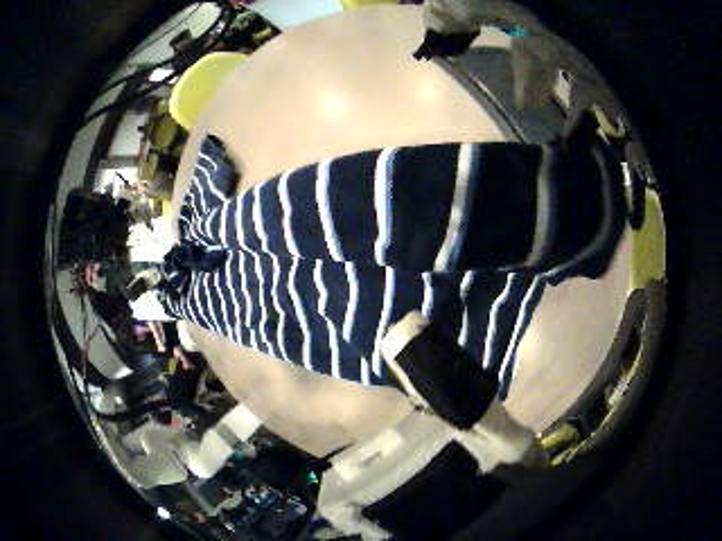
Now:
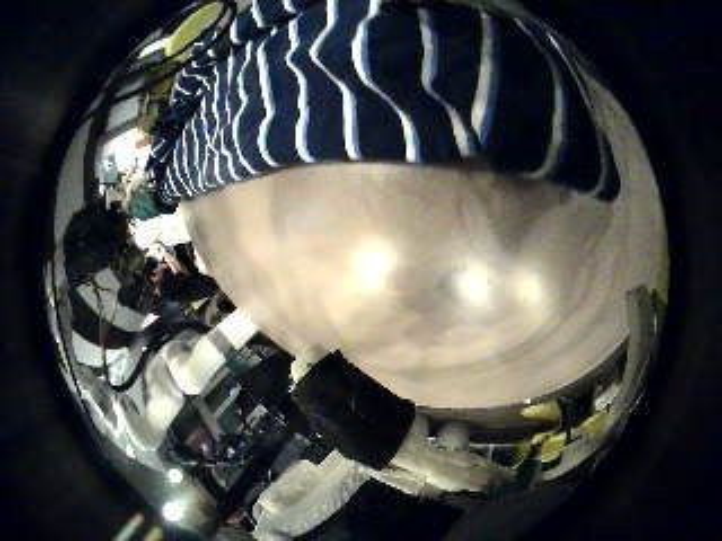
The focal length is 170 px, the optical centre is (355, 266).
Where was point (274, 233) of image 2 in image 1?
[305, 387]
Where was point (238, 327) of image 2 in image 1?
[242, 421]
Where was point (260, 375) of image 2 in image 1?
[268, 463]
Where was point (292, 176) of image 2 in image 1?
hidden
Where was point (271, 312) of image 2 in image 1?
[290, 423]
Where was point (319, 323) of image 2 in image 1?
[337, 435]
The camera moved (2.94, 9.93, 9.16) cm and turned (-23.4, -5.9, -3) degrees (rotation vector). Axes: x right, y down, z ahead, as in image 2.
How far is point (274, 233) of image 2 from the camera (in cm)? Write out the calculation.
Match in image 1: (305, 387)
Lens distortion: too large to triangulate
Depth ≈ 15.4 cm
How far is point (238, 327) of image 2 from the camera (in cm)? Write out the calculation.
Match in image 1: (242, 421)
Lens distortion: too large to triangulate
Depth ≈ 40.5 cm
